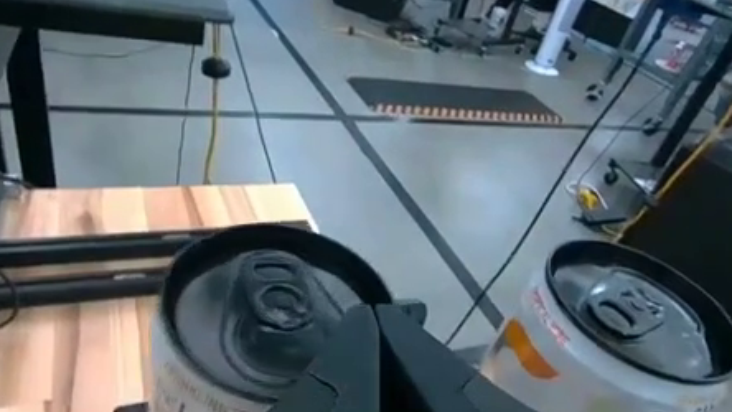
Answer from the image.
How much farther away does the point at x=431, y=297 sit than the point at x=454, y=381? 179.2 cm.
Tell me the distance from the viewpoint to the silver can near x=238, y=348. 11.9 cm.
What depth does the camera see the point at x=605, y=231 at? 252.2 cm.
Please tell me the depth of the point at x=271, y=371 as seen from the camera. 11.5 cm.
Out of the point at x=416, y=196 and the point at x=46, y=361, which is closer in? The point at x=46, y=361.
